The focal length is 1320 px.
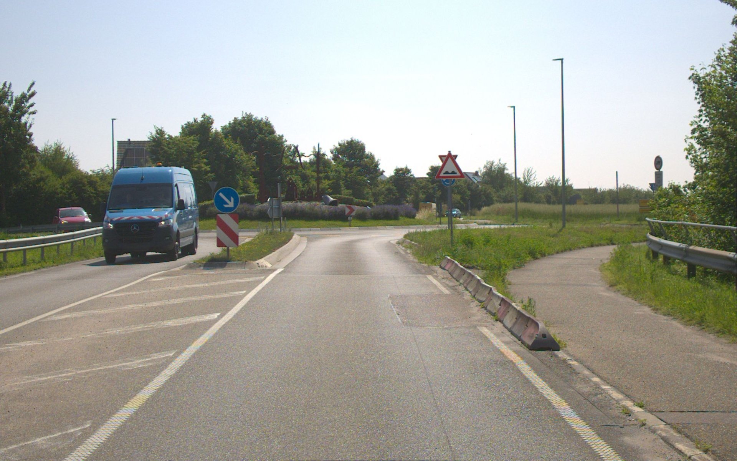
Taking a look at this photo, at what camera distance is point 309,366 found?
1210cm

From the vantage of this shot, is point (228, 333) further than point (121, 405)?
Yes

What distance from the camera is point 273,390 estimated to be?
10654mm

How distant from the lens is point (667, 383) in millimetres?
10968

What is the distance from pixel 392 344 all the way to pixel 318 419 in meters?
4.83

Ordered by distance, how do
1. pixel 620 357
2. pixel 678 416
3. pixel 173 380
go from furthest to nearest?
pixel 620 357, pixel 173 380, pixel 678 416

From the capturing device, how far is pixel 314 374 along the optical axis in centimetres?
1149

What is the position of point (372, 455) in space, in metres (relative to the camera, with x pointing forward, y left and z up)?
(7.95, -0.04, -1.38)

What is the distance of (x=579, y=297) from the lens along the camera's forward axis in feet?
69.2

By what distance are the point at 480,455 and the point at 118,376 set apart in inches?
175

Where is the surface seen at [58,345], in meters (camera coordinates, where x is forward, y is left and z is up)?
(13.83, 3.24, -1.25)

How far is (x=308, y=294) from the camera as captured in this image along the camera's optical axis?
21.0m

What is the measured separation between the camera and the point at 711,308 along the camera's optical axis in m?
16.6

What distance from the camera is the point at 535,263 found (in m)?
31.6

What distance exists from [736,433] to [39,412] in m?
4.85

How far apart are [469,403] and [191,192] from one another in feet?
90.3

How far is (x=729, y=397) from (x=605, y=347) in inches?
141

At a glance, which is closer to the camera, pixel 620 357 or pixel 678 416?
pixel 678 416

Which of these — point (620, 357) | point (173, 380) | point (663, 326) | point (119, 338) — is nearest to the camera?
point (173, 380)

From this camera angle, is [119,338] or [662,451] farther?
[119,338]

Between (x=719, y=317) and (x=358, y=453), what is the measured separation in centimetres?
897

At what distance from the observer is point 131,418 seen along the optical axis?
30.1 ft

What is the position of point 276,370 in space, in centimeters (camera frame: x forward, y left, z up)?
(1176, 80, -129)
